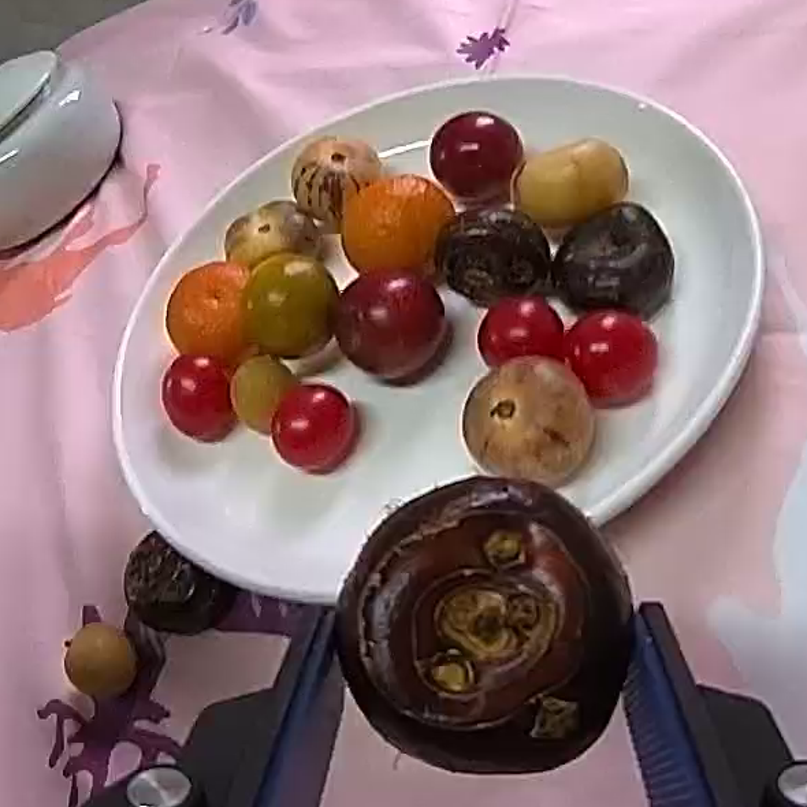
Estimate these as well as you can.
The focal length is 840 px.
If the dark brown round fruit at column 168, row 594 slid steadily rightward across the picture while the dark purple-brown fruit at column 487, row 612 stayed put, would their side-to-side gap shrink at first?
Yes
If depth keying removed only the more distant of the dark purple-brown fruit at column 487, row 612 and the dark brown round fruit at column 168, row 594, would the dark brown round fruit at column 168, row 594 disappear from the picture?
Yes
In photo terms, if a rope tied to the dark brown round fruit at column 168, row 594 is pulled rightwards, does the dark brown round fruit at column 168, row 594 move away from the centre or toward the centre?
Toward the centre
